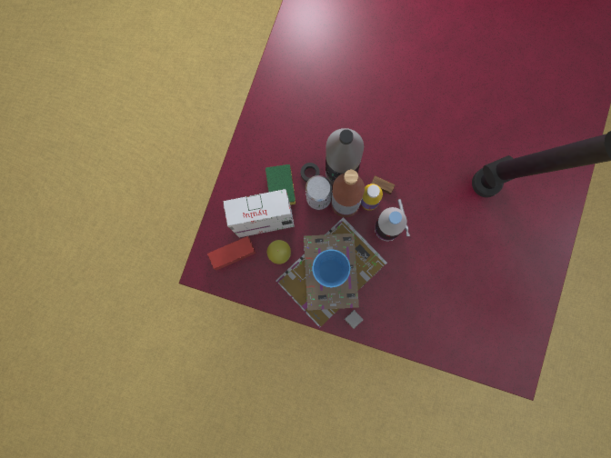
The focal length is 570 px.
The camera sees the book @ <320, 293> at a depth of 4.7 ft.
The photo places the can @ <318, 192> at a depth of 4.6 ft.
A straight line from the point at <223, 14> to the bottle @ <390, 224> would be 4.7 ft long.
